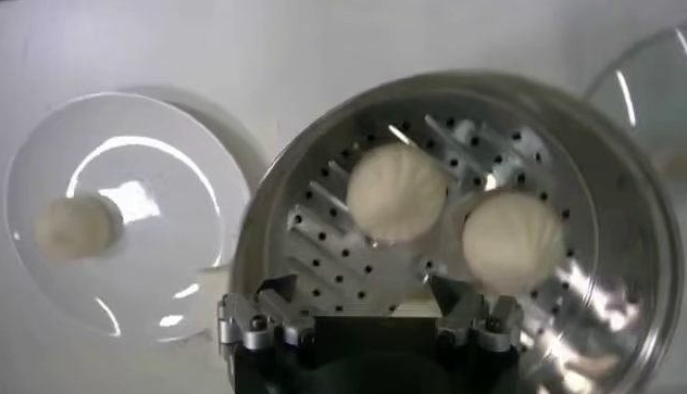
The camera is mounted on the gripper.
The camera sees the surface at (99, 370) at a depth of fifty-one centimetres.
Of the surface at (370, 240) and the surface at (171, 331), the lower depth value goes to the surface at (370, 240).
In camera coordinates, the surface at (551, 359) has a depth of thirty centimetres.
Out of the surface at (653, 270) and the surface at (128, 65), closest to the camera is the surface at (653, 270).
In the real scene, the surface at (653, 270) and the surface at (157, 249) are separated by fifty-one centimetres, point to point.
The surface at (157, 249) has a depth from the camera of forty-seven centimetres.
